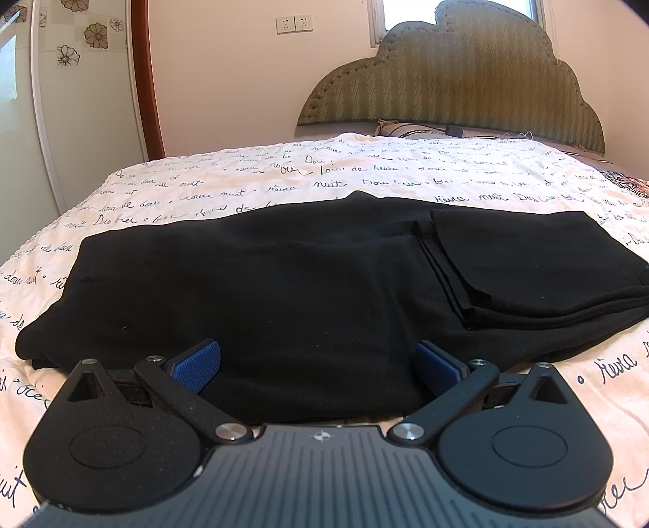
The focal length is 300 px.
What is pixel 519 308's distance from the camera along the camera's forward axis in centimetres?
17.2

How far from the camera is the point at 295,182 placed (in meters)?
0.41

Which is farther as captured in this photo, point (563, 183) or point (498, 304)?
point (563, 183)

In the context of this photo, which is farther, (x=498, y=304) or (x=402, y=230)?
(x=402, y=230)

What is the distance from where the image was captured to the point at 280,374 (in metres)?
0.15

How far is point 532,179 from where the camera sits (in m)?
0.42

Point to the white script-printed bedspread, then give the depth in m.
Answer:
(252, 178), 0.438 m

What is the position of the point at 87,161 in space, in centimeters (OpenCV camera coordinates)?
(-86.3, -42.6, 83.4)

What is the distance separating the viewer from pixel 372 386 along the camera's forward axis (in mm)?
145

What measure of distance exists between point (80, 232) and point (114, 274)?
20.7cm

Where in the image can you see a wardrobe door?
(74,101)

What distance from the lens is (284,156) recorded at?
0.56 m

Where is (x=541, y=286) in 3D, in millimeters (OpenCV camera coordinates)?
(175, 8, 194)

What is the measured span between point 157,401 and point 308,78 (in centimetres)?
155.2

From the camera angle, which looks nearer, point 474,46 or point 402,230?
point 402,230

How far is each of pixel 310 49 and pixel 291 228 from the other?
140.2cm

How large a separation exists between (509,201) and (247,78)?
139.7cm

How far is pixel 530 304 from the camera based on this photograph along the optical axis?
176 mm

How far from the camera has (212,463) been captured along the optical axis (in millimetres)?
50

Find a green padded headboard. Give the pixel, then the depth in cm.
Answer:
(458,76), 120.5 cm
